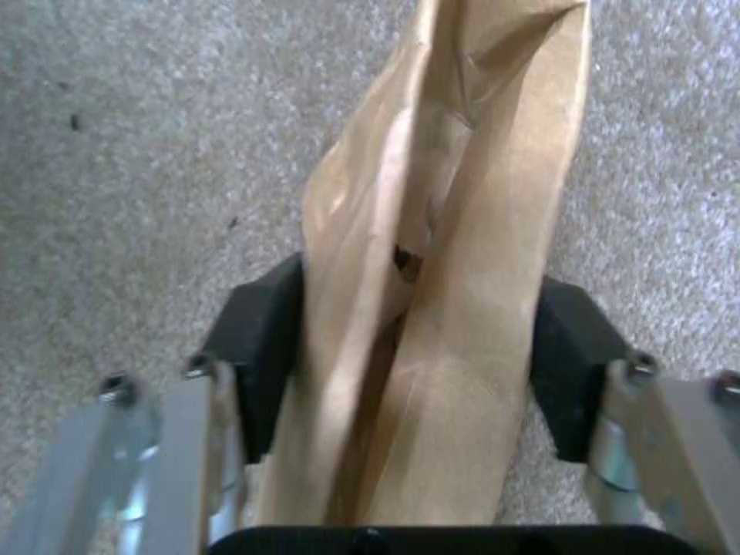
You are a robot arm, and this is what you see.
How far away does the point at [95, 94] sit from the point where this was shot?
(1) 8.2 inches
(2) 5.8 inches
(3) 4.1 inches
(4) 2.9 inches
2
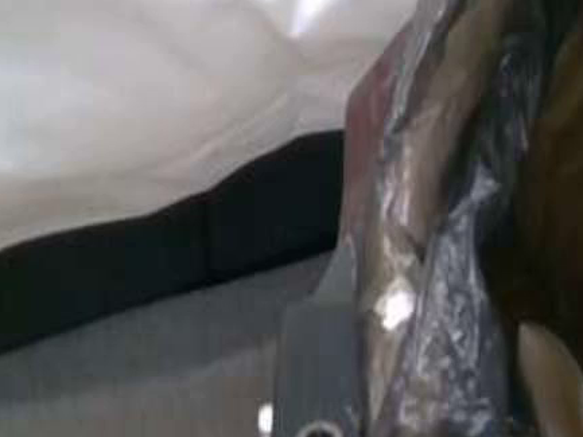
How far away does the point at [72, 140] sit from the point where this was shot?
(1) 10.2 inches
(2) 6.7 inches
1
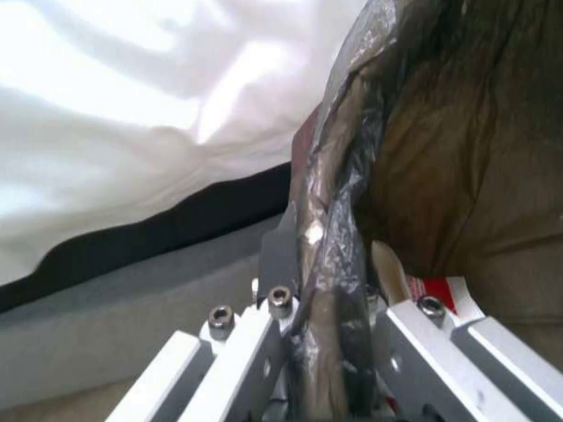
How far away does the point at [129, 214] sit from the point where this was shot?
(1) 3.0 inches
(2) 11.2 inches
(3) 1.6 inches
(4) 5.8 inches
2
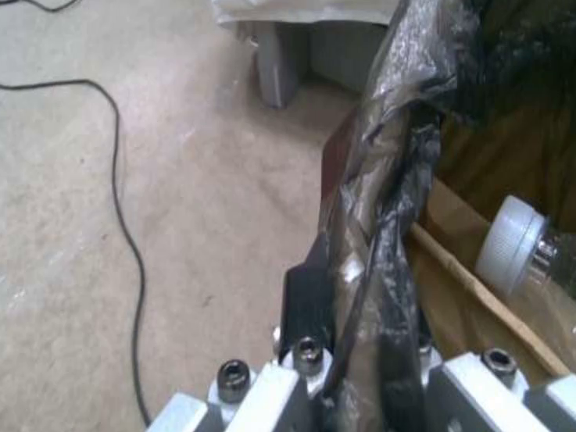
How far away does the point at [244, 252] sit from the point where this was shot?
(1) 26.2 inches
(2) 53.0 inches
1
